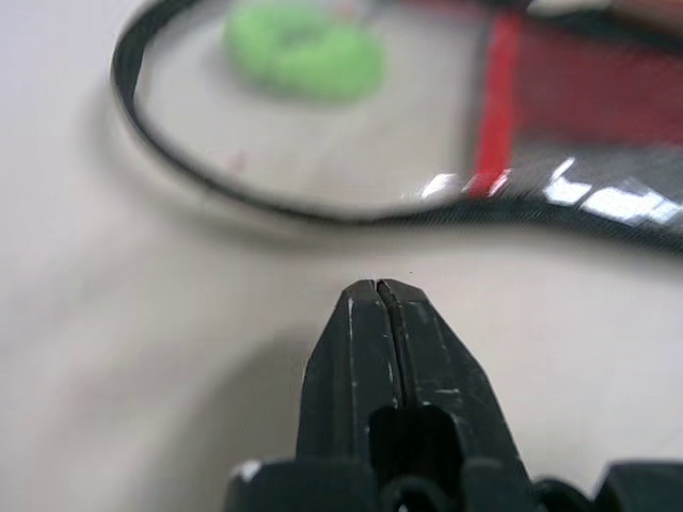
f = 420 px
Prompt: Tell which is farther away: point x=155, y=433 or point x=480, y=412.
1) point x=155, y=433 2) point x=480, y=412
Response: 1

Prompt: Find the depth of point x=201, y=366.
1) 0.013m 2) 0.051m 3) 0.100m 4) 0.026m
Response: 3

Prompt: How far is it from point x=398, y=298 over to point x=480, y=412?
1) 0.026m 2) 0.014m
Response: 1

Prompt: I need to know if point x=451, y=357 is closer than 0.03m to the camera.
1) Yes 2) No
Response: 2

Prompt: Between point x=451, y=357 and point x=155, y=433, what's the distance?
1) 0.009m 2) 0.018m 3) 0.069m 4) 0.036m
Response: 3

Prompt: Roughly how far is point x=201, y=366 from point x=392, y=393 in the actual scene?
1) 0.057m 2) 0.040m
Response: 1

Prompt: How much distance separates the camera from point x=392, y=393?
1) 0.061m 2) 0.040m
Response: 1

